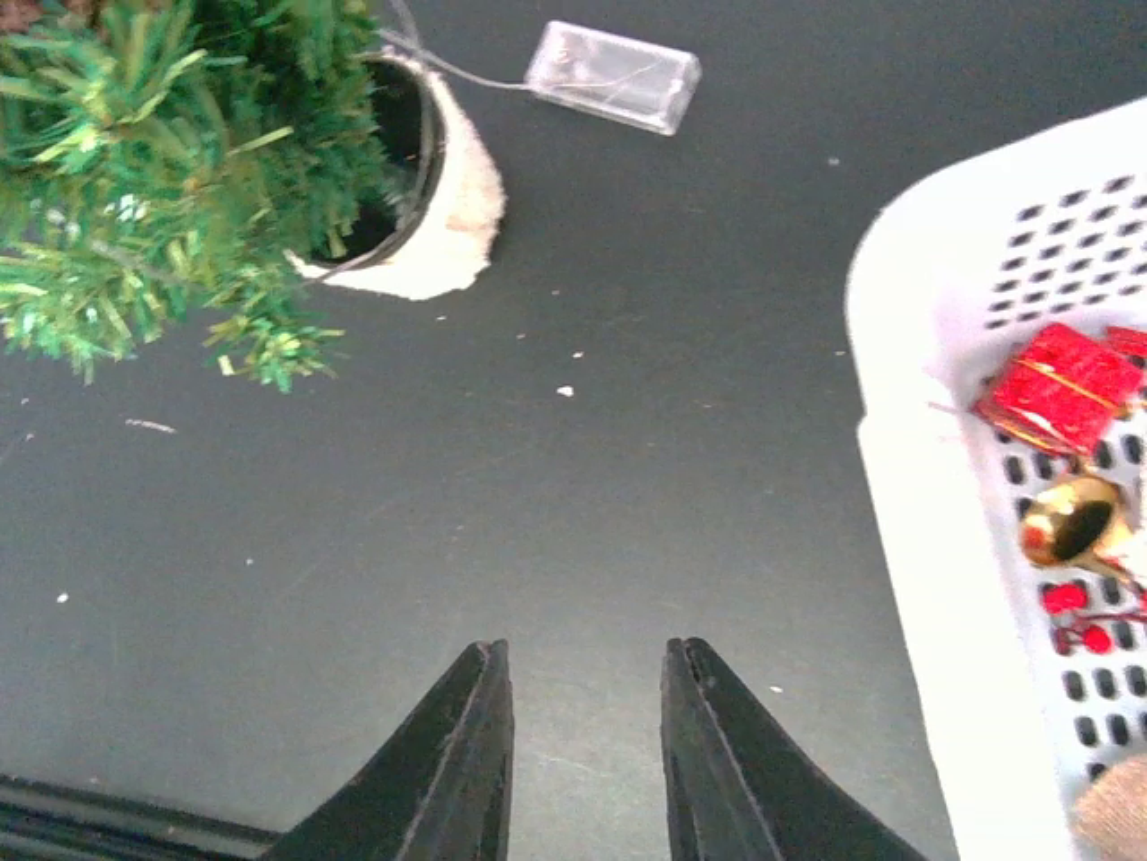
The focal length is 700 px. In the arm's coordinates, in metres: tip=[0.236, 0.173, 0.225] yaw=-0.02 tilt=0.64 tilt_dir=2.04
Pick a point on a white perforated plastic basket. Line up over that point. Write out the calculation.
White perforated plastic basket: pixel (1022, 237)
Going straight down, the gripper lands at: (753, 560)
Offset right in the image ~ 0.088 m
Offset up in the image ~ 0.102 m
Image right, in the arm's axes = (cos(yaw), sin(yaw)) = (cos(-0.02), sin(-0.02)) = (1.000, -0.020)
Image up, in the arm's axes = (-sin(yaw), cos(yaw)) = (0.020, 1.000)
Move = offset right * image right + offset up * image up = 0.088 * (1.000, -0.020) + 0.102 * (0.020, 1.000) = (0.090, 0.100) m
New position = tip + move = (0.236, 0.173) + (0.090, 0.100) = (0.326, 0.273) m
Distance to move = sqrt(0.090**2 + 0.100**2) = 0.135 m
Lined up to begin with (within 0.02 m)? 0.135 >= 0.02, so no
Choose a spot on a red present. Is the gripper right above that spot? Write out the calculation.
Red present: pixel (1058, 395)
Going straight down, the gripper lands at: (753, 560)
Offset right in the image ~ 0.104 m
Offset up in the image ~ 0.059 m
Image right, in the arm's axes = (cos(yaw), sin(yaw)) = (cos(-0.02), sin(-0.02)) = (1.000, -0.020)
Image up, in the arm's axes = (-sin(yaw), cos(yaw)) = (0.020, 1.000)
Move = offset right * image right + offset up * image up = 0.104 * (1.000, -0.020) + 0.059 * (0.020, 1.000) = (0.105, 0.057) m
New position = tip + move = (0.236, 0.173) + (0.105, 0.057) = (0.341, 0.230) m
Distance to move = sqrt(0.105**2 + 0.057**2) = 0.119 m
Lined up (within 0.02 m)? 0.119 >= 0.02, so no
